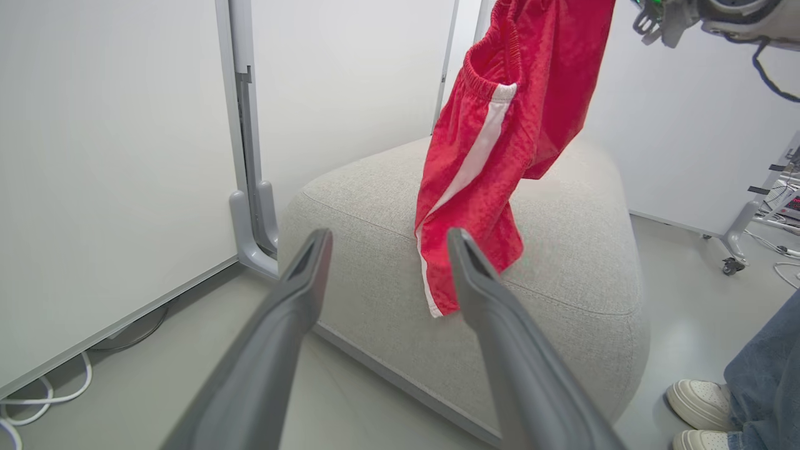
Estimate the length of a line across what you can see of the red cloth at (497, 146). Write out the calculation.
Physical size ≈ 13.5 cm
Edges: (438, 120), (548, 169)
Apparent size = √((548 - 438)² + (169 - 120)²) = 120 px
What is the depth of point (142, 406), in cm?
49.3
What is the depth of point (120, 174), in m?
0.481
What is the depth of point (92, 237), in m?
0.470
